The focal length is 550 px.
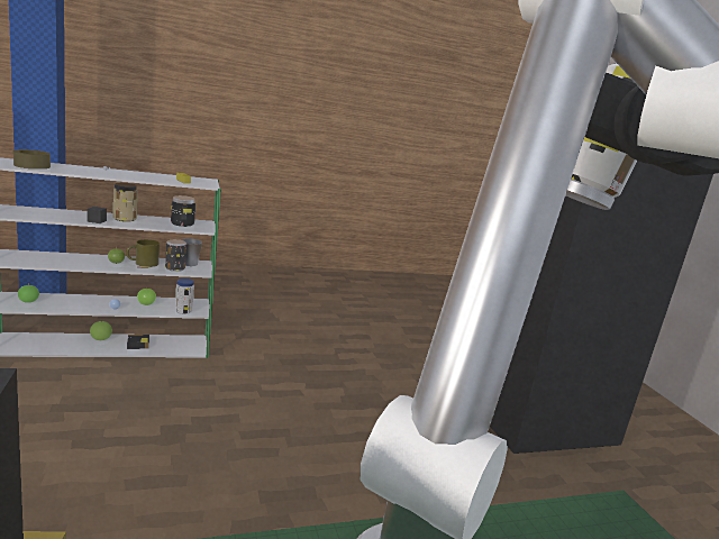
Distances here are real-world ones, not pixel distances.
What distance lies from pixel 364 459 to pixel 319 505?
1287 millimetres

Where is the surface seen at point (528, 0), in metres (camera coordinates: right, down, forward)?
(0.118, -0.188, 0.386)

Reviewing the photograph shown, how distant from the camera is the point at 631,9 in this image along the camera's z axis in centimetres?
35.5

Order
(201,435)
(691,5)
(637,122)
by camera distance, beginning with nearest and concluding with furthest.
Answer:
(691,5) < (637,122) < (201,435)

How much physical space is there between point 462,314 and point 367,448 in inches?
4.55

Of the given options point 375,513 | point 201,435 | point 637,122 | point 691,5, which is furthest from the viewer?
point 201,435

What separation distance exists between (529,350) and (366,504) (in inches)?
29.21

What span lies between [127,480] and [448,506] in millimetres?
1442

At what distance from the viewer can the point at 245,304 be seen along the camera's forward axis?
112.21 inches

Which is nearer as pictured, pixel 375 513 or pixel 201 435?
pixel 375 513

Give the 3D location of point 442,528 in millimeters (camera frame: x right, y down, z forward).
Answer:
(56, 175, 373)

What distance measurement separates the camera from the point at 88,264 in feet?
6.827

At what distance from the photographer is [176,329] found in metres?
2.466

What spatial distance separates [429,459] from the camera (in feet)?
1.214

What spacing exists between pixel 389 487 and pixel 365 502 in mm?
1321

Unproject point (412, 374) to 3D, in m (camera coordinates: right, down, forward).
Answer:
(0.231, 0.454, 2.395)

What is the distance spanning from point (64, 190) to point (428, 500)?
250.3 centimetres

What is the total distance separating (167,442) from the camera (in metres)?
1.718

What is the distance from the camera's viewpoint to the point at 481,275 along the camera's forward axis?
371 millimetres

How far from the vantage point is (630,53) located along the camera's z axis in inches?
14.63

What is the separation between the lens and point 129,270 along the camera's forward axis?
82.29 inches

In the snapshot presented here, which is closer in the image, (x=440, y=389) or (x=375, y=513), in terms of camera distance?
(x=440, y=389)

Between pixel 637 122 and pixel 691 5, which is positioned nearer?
pixel 691 5
